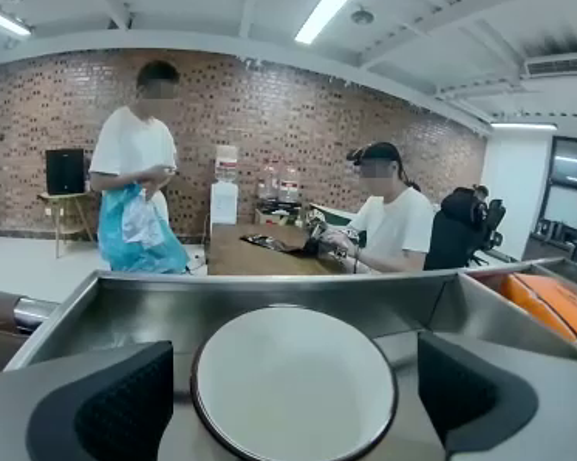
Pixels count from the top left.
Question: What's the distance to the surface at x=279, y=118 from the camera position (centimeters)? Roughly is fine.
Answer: The camera is 283 cm from the surface at x=279, y=118.

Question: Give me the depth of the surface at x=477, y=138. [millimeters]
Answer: 3881 mm from the camera.

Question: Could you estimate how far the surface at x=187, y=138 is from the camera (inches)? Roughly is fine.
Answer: I'd estimate 103 in.

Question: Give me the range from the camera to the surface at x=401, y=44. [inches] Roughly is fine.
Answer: Looks like 81 in.

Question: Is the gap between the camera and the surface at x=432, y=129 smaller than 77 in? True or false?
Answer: false

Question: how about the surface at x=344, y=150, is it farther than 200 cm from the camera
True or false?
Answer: true

